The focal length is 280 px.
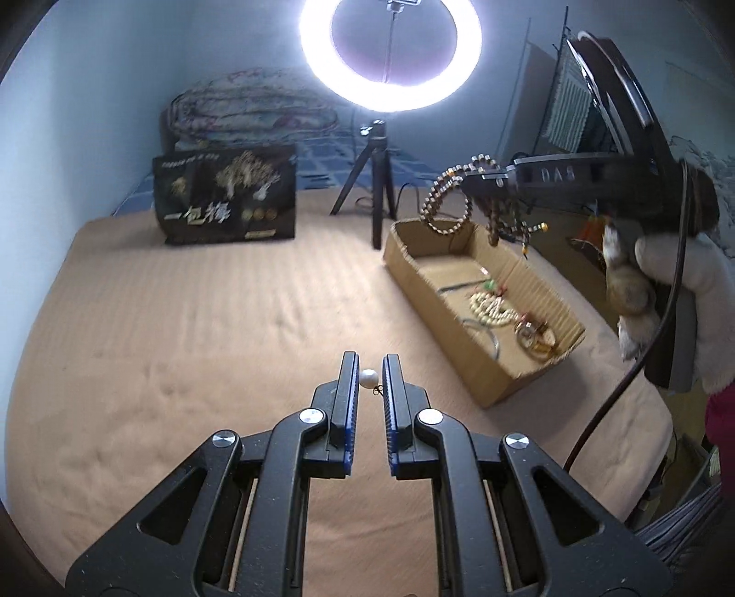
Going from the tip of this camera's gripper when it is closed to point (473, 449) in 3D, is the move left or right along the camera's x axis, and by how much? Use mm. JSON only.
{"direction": "right", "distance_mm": 27}

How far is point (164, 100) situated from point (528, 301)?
1.296 metres

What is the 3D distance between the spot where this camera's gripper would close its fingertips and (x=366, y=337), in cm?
17.6

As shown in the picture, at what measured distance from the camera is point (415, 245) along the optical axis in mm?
418

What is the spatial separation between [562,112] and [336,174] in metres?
1.848

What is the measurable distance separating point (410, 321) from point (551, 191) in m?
0.241

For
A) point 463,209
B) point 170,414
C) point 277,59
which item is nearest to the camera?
point 170,414

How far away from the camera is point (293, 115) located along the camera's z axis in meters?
0.949

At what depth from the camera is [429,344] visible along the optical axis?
310mm

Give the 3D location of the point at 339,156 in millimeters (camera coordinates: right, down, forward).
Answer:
(-99, -452, 885)

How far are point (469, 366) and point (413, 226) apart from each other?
219 mm

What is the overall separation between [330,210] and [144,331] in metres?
0.389

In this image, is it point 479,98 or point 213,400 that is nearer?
point 213,400

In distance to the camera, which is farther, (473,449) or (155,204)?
(155,204)

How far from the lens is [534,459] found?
5.2 centimetres

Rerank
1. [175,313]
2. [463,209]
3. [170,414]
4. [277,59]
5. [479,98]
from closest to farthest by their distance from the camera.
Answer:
[170,414], [175,313], [463,209], [277,59], [479,98]

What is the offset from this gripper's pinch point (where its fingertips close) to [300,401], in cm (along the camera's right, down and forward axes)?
(-6.2, 6.7, 10.7)

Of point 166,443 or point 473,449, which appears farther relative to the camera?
point 166,443

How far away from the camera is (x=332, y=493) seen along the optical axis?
0.589 feet

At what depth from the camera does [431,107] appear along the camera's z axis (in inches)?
61.26

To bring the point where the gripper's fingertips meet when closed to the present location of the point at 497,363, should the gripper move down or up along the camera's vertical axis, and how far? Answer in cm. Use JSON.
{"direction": "down", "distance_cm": 2.8}

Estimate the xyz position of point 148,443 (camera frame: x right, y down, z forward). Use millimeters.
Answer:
(-197, 139, 167)

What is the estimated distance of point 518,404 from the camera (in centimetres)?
25.8

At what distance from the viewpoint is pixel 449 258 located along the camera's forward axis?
1.448ft

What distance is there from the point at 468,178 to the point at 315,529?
0.292 metres

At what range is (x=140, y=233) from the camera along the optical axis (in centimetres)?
38.9

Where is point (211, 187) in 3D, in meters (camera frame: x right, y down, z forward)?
(-0.235, -0.153, 0.356)
